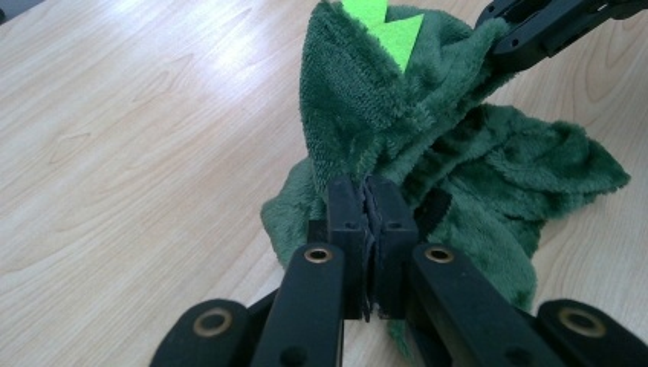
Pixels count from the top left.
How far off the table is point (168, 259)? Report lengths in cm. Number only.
0.0
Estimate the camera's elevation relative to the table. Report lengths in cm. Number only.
17.8
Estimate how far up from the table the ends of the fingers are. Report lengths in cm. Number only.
7.5
